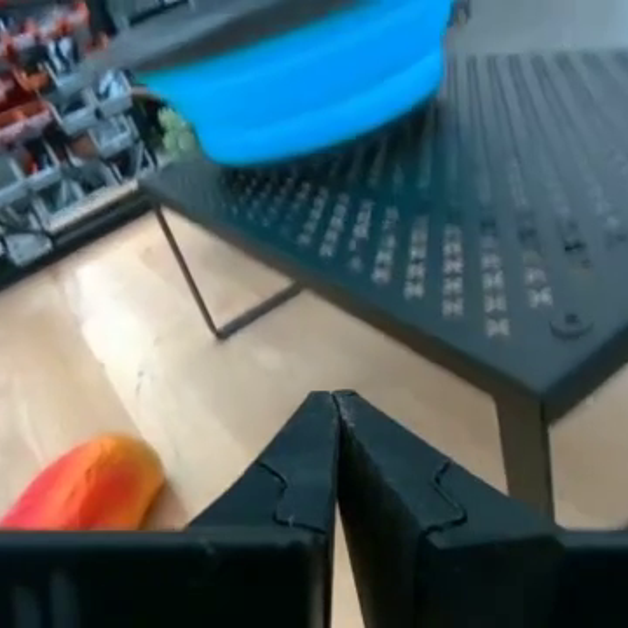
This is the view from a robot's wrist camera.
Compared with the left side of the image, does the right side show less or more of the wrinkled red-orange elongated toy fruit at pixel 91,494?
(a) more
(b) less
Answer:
b
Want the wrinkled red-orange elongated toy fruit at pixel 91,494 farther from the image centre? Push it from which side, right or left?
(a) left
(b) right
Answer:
b
